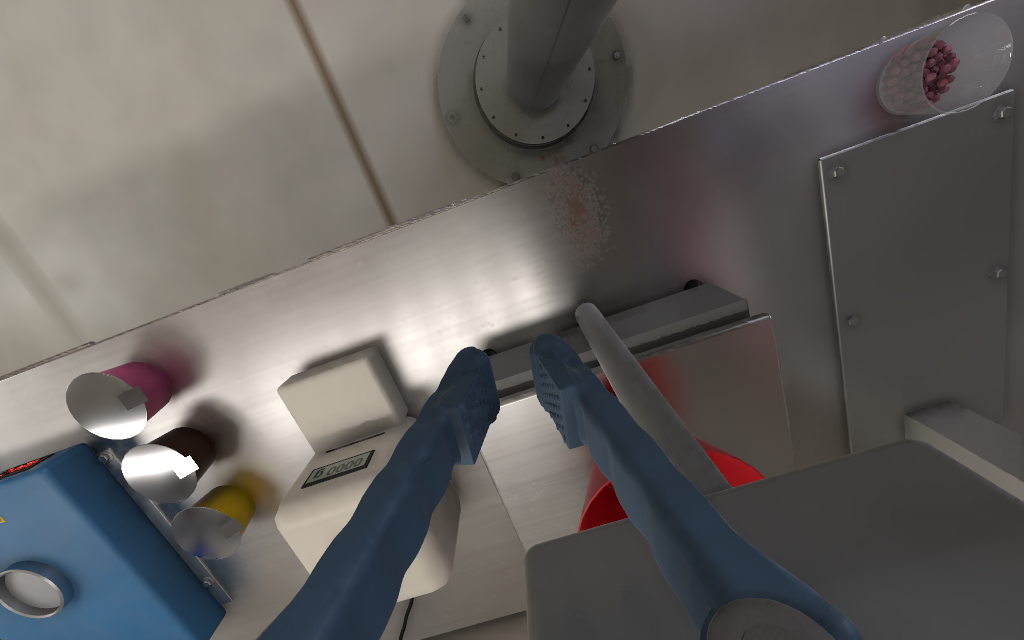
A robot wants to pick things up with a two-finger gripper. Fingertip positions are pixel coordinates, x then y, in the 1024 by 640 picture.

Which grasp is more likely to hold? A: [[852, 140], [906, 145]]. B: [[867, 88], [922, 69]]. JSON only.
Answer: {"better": "B", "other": "misses"}

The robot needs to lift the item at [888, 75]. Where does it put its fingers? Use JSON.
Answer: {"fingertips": [[883, 116], [934, 24]]}

